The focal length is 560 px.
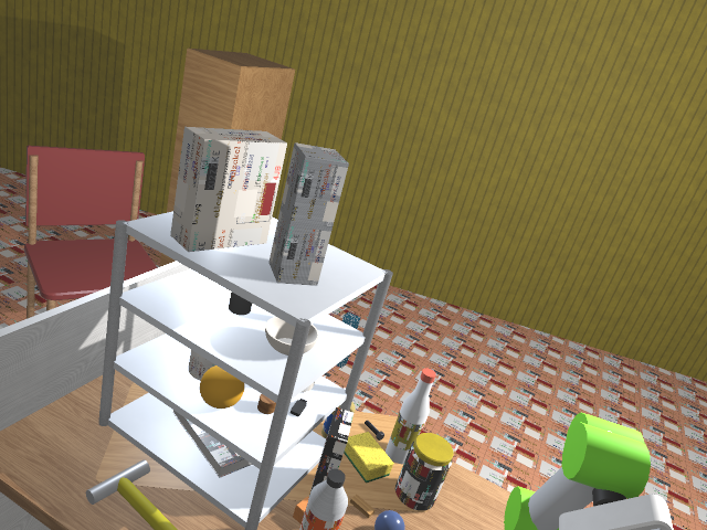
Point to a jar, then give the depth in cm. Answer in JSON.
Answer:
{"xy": [424, 472], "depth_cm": 109.4}

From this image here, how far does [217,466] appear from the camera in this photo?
42.28 inches

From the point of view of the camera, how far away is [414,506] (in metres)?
1.130

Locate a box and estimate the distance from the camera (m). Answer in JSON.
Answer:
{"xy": [334, 444], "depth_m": 1.013}

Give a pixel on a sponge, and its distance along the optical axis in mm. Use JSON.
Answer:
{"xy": [368, 457], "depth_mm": 1189}

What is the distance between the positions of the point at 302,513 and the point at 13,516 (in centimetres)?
69.9

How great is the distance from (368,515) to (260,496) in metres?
0.253

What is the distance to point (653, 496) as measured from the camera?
748 mm

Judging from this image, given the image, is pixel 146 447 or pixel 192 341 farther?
pixel 146 447

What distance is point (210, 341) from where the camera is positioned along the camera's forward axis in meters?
0.962

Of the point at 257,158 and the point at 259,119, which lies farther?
the point at 259,119

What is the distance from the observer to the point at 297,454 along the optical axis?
1175mm

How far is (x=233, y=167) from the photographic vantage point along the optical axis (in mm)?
903

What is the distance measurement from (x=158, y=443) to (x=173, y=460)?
0.055 meters

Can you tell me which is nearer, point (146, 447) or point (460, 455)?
point (146, 447)

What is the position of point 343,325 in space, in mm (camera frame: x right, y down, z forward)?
(-21, 121, 1124)

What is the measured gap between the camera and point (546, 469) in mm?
2483

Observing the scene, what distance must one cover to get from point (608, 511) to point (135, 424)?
2.860ft

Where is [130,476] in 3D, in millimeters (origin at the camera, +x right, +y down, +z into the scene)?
(-402, 382, 1014)

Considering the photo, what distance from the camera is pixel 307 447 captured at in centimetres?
120.0

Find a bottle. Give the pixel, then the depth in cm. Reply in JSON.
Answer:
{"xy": [326, 504], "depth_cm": 93.0}
